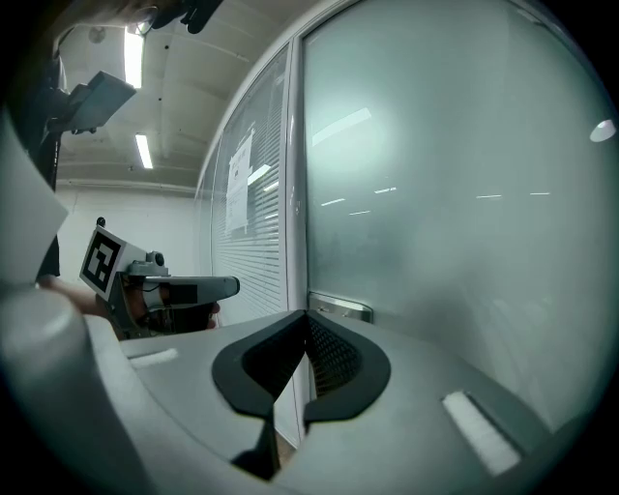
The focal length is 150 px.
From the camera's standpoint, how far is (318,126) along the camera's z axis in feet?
1.103

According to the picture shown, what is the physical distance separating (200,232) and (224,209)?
1403 millimetres

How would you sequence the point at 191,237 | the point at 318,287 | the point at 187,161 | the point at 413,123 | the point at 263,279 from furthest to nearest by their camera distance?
the point at 191,237, the point at 187,161, the point at 263,279, the point at 318,287, the point at 413,123

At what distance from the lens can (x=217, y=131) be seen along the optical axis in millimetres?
1548

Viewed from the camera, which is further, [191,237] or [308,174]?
[191,237]

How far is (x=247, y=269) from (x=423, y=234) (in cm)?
57.4

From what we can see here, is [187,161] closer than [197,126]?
No

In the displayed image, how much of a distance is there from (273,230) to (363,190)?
267mm

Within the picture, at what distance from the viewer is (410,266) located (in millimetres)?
207

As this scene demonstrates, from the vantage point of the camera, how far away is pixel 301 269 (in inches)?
13.77

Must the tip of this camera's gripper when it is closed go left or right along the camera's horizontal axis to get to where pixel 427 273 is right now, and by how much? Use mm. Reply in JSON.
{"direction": "right", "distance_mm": 189}

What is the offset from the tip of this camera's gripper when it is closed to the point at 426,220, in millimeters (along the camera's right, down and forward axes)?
(186, -84, 82)

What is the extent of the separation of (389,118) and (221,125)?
214.4 centimetres

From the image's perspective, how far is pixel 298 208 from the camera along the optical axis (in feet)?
1.153

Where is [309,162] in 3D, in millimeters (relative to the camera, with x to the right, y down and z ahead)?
(-3, -210, 364)

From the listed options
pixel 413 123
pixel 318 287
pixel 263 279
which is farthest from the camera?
pixel 263 279

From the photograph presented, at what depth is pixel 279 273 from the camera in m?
0.393

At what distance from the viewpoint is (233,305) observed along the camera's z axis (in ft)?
2.354

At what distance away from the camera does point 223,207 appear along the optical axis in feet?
2.684

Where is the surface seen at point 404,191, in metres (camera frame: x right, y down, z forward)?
(0.157, -0.081, 0.209)

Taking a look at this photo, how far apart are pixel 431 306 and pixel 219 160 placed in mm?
1613

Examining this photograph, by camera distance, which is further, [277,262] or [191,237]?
[191,237]

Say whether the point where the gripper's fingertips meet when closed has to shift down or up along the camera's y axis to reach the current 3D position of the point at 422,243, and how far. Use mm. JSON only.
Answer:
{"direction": "up", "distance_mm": 49}

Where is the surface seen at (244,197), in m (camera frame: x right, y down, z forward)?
(-0.280, -0.184, 0.574)

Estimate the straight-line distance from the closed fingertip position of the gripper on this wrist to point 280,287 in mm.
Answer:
289

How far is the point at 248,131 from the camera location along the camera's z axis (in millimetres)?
617

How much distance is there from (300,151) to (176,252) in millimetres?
4790
